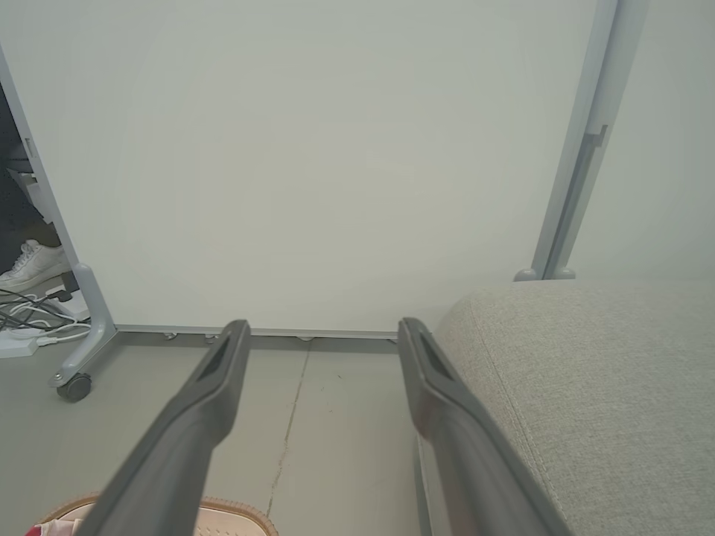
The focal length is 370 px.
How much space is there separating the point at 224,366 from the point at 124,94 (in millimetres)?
736

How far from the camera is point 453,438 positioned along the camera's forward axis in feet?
0.233

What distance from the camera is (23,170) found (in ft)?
3.735

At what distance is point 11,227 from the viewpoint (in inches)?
44.92

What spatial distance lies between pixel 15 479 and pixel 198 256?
531mm

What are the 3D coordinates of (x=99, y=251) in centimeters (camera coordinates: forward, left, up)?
(75.8, 57.4, 3.8)

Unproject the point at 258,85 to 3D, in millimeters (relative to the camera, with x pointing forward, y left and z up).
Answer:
(626, 168, 308)

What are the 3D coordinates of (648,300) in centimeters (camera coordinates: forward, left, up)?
(42.8, -32.0, -3.7)

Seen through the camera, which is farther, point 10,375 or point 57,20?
point 10,375

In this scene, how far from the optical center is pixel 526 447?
282 mm

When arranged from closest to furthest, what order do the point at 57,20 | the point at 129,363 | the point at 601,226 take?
the point at 57,20, the point at 601,226, the point at 129,363

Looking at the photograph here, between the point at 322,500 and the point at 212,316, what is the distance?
47.8cm

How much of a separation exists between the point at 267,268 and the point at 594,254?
668 millimetres

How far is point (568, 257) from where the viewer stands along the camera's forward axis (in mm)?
781

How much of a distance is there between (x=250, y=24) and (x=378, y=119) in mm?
252

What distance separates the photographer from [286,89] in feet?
2.069

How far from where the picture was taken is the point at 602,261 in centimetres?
78.6

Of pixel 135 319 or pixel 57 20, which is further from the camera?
pixel 135 319

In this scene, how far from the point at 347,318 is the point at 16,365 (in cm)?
85.6

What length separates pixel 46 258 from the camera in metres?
1.210

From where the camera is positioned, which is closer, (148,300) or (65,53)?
(65,53)

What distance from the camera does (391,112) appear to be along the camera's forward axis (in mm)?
652

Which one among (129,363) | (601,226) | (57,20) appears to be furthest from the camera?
(129,363)
